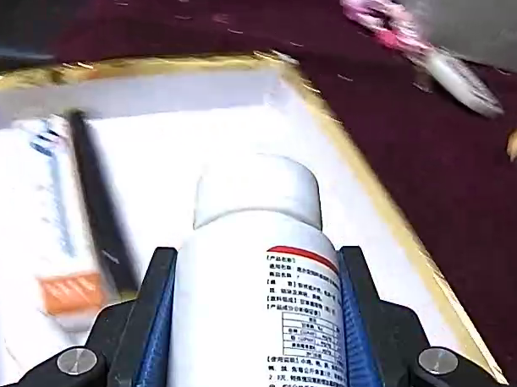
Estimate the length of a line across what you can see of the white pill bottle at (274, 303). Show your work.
True size ~ 3.2 cm
Edges: (173, 303), (340, 303)
Size in the image = 340 - 173 = 167 px
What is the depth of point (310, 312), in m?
0.090
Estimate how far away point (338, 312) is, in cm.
9.6
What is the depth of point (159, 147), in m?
0.328
